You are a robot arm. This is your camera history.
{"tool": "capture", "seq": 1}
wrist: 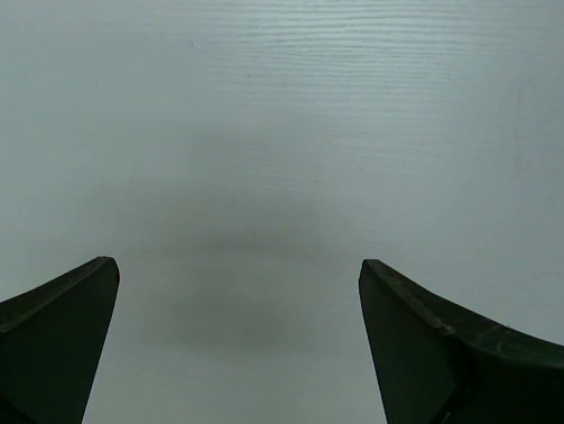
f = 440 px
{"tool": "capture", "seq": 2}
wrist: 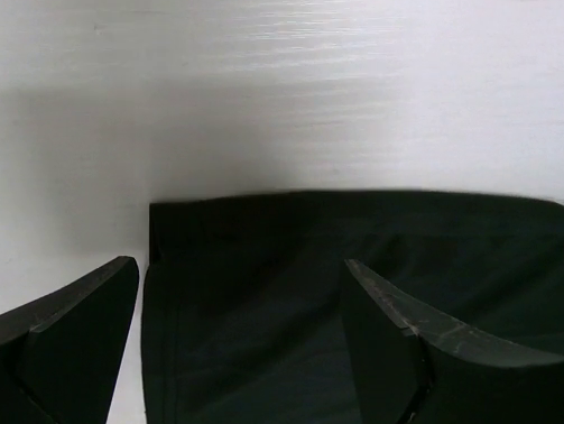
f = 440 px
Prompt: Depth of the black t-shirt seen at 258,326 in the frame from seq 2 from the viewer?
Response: 21.3 cm.

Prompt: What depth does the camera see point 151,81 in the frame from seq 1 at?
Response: Roughly 28.5 cm from the viewpoint.

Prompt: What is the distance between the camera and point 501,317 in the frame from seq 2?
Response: Its depth is about 23.1 cm.

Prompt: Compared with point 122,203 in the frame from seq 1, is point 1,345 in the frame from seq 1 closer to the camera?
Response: Yes

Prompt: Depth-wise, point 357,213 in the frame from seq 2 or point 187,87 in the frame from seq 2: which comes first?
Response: Point 187,87 in the frame from seq 2, by the look of it.

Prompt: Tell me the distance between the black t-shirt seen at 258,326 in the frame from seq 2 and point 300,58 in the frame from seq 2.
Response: It's about 12.9 cm.

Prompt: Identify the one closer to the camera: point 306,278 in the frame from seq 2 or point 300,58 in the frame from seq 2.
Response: Point 300,58 in the frame from seq 2, by the look of it.

